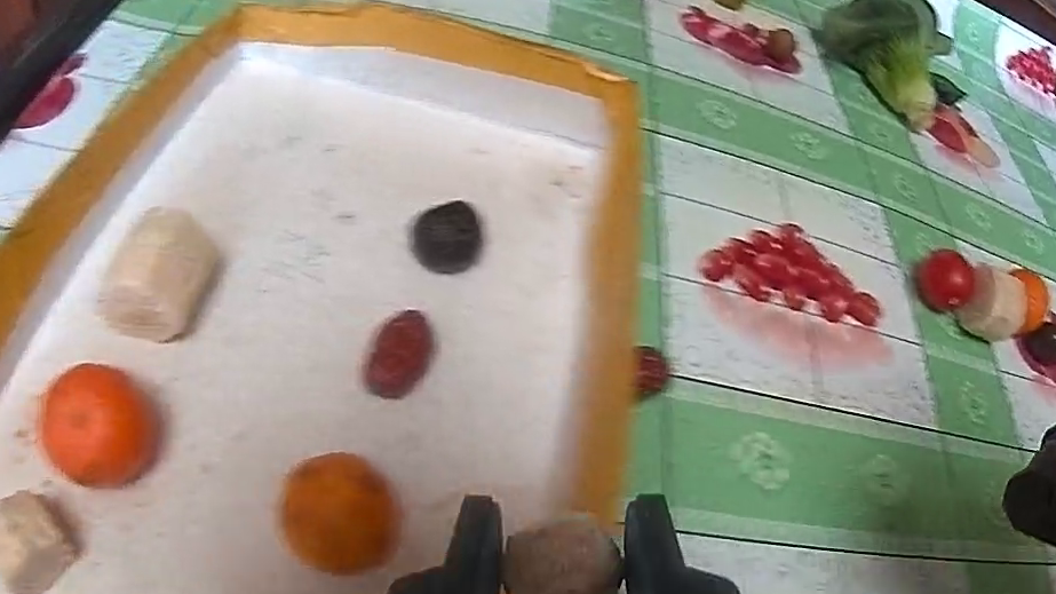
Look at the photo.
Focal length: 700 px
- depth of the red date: 0.210 m
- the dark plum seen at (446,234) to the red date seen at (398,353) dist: 0.050 m
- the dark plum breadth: 0.027 m
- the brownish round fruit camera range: 0.109 m
